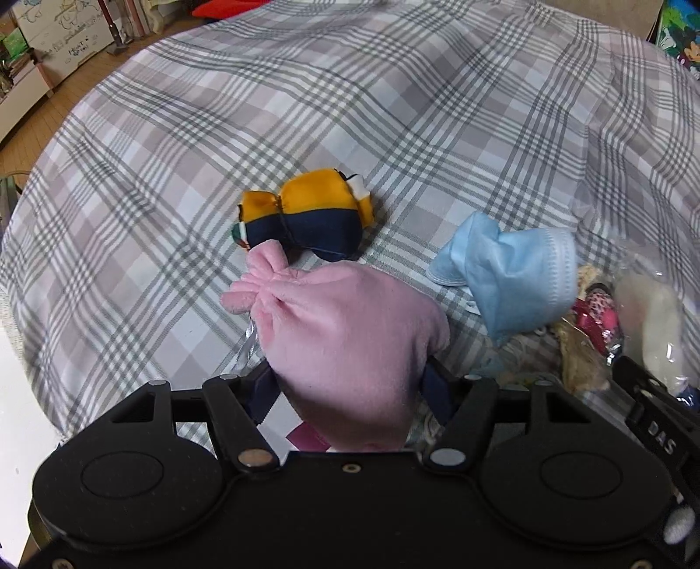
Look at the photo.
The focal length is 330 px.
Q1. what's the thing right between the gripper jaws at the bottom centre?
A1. pink plush pouch

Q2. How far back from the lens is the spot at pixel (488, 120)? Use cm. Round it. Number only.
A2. 27

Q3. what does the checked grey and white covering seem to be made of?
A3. woven fabric

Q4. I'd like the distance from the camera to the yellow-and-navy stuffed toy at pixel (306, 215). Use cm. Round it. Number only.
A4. 20

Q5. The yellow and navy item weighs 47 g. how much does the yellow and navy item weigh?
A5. The yellow and navy item weighs 47 g.

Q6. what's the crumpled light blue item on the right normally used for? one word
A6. protection

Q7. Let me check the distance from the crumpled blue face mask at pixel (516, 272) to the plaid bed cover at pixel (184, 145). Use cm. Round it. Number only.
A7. 27

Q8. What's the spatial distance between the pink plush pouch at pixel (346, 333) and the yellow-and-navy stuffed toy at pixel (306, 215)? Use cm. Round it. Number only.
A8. 10

